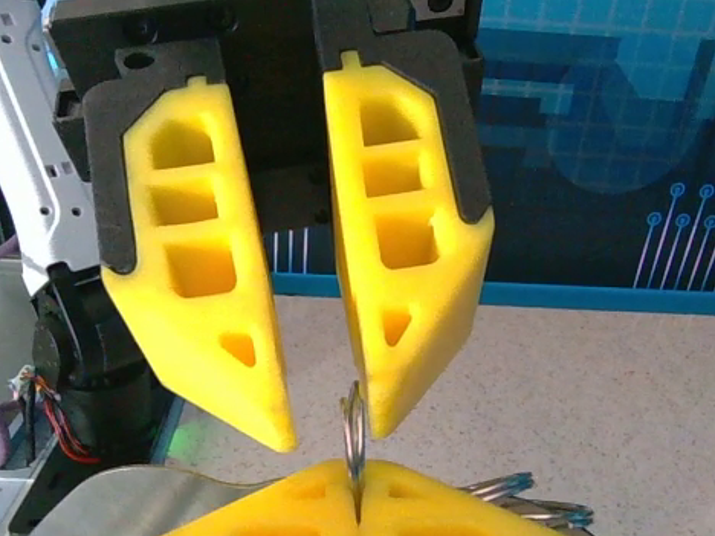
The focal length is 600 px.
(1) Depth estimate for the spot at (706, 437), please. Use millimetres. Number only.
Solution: 514
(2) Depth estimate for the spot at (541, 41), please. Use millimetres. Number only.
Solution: 652
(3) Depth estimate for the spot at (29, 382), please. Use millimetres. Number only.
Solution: 424
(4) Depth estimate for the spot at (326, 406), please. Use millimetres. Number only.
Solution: 517
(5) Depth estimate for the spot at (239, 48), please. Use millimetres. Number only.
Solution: 126
